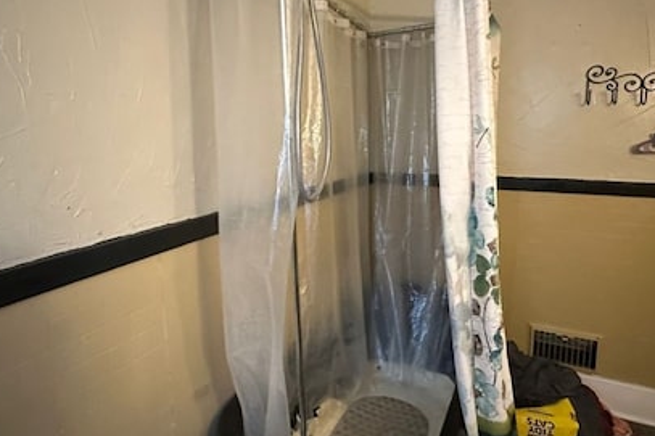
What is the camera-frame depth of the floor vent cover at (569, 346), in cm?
186.5
